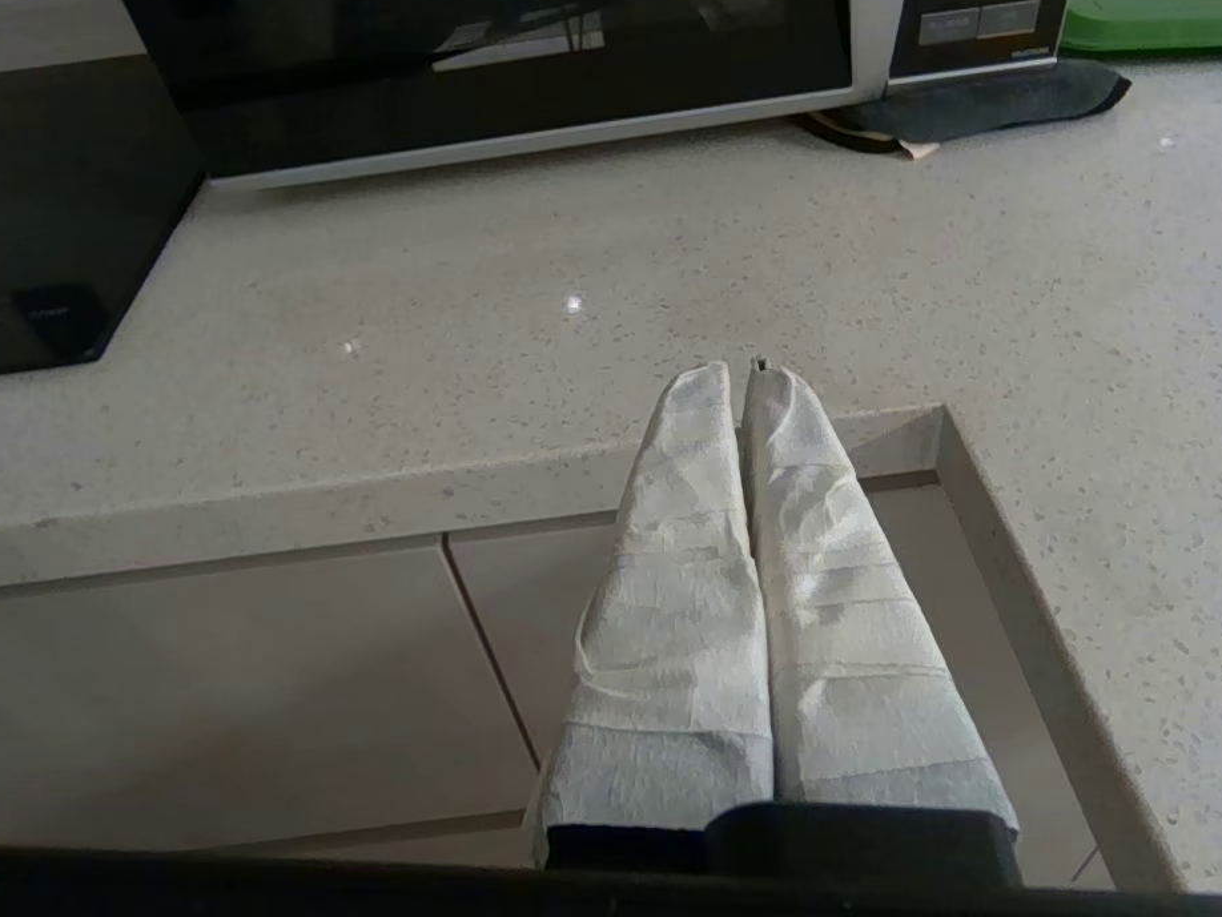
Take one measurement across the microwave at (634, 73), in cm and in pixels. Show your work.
Actual size ~ 44.2 cm
Opposite edges: (160, 73), (980, 73)
Size in the image = 980 - 160 = 820 px
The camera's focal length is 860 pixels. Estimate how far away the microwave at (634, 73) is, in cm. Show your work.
Distance from the camera = focal length * actual size / size in the image = 860 * 44.2 / 820 = 46.4 cm
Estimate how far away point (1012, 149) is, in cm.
48.7
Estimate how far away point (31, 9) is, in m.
0.73
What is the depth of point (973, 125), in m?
0.50
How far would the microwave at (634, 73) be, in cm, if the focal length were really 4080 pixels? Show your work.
Distance from the camera = focal length * actual size / size in the image = 4080 * 44.2 / 820 = 219.9 cm
